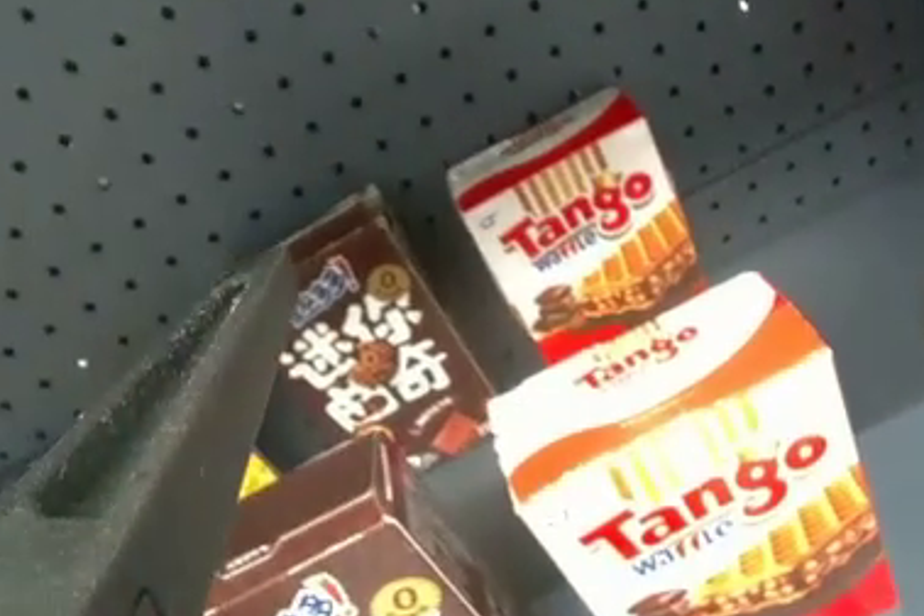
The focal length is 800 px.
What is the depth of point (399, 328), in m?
0.40
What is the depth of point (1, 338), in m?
0.40
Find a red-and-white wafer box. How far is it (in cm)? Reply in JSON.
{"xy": [568, 199], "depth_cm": 38.2}
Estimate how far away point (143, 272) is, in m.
0.40
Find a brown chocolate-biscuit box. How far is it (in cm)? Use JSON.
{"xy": [382, 372], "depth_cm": 41.1}
